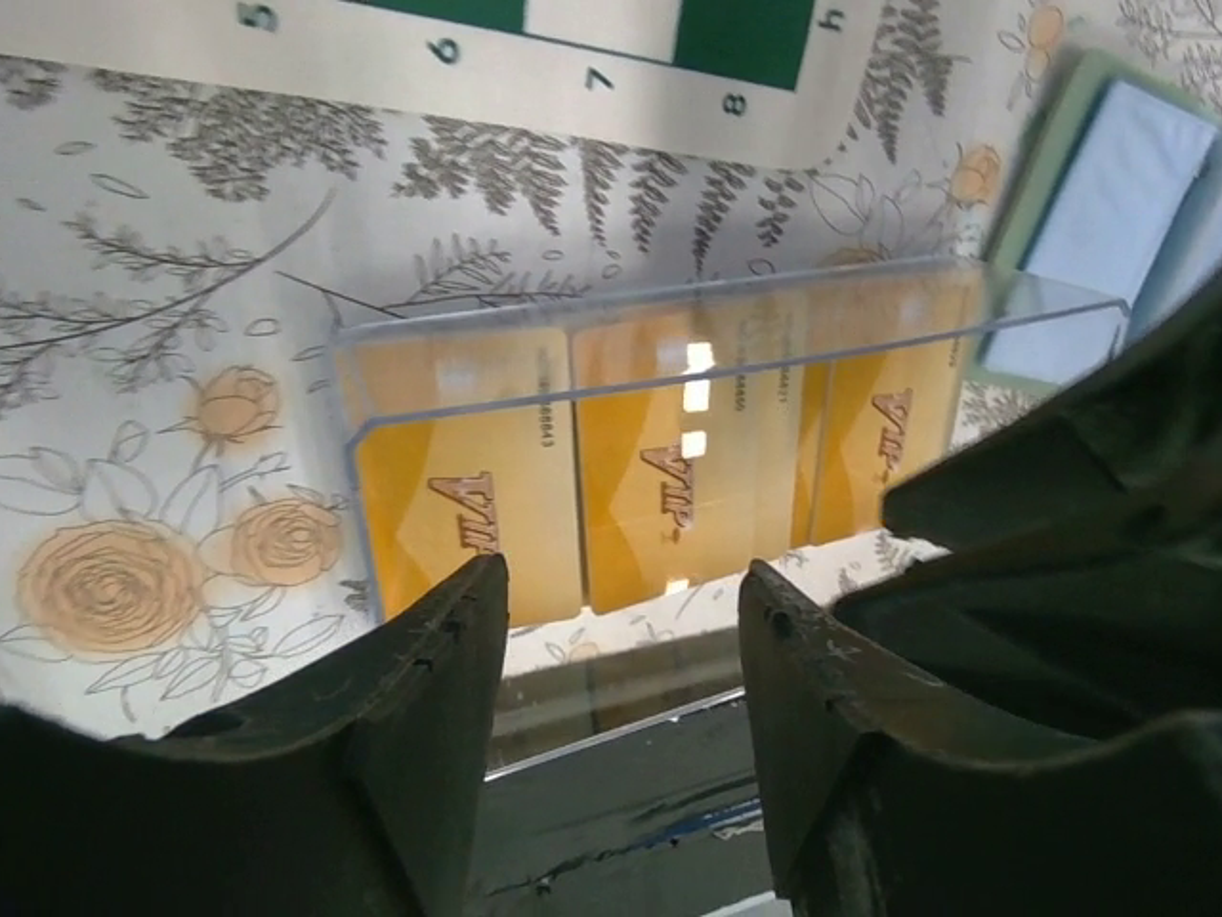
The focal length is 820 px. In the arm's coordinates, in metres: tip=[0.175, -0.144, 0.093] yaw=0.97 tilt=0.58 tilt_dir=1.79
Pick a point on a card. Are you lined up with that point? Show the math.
Card: at (466, 476)
Spot straight below the gripper: (509, 431)
Gap right in the picture ~ -0.011 m
Gap up in the picture ~ -0.011 m
Picture right, in the arm's axes = (cos(yaw), sin(yaw)) = (cos(0.97), sin(0.97)) = (0.565, 0.825)
Picture up, in the arm's axes = (-sin(yaw), cos(yaw)) = (-0.825, 0.565)
Move = gap right * picture right + gap up * picture up = -0.011 * (0.565, 0.825) + (-0.011) * (-0.825, 0.565) = (0.003, -0.015) m
New position = tip + move = (0.175, -0.144) + (0.003, -0.015) = (0.178, -0.159) m
Length of the move = sqrt(0.003**2 + (-0.015)**2) = 0.015 m
Lined up (within 0.02 m)? 0.015 < 0.02, so yes
